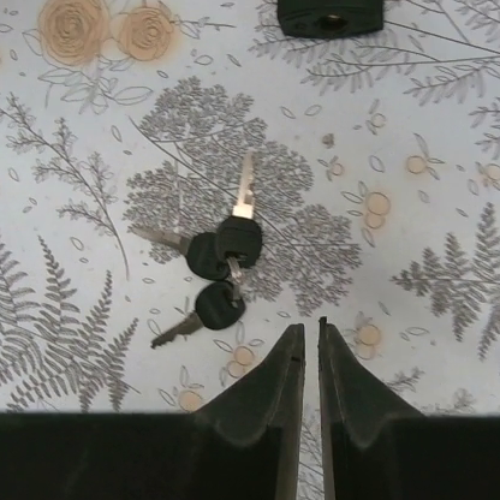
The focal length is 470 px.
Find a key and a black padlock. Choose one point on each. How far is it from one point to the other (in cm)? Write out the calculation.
Key: pixel (216, 310), depth ≈ 22.2 cm
Black padlock: pixel (316, 10), depth ≈ 19.3 cm
Offset in the image plane ≈ 13.4 cm
Depth offset = 22.2 - 19.3 = 2.9 cm
Distance = sqrt(offset in the image plane^2 + depth offset^2) = sqrt(13.4^2 + 2.9^2) = 13.7 cm
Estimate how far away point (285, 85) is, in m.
0.22
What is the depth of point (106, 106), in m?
0.23
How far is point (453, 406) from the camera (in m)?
0.21
